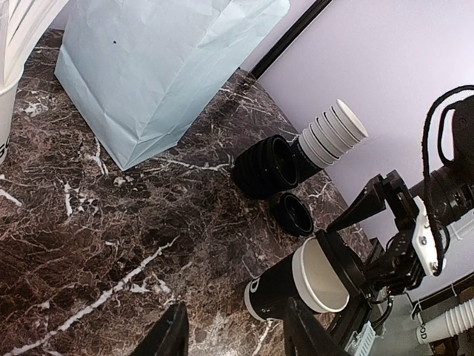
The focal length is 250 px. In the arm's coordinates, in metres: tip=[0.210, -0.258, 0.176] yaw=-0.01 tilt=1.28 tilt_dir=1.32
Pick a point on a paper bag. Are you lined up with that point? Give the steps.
Paper bag: pixel (142, 66)
Where the gripper would land if lowered straight down: (126, 341)
Error right in the picture ≈ -0.084 m (as if seen from straight overhead; perspective puts the point's pixel right of the landing spot)
Error up in the picture ≈ 0.206 m
Picture right, in the arm's axes = (cos(yaw), sin(yaw)) = (cos(-0.01), sin(-0.01)) = (1.000, -0.010)
Picture up, in the arm's axes = (-sin(yaw), cos(yaw)) = (0.010, 1.000)
Move = error right · picture right + error up · picture up = -0.084 · (1.000, -0.010) + 0.206 · (0.010, 1.000) = (-0.082, 0.207) m
Goal = tip + move = (0.210, -0.258) + (-0.082, 0.207) = (0.128, -0.051) m
Length of the move = √((-0.082)² + 0.207²) = 0.223 m
Lined up (within 0.02 m)? 0.223 ≥ 0.02, so no
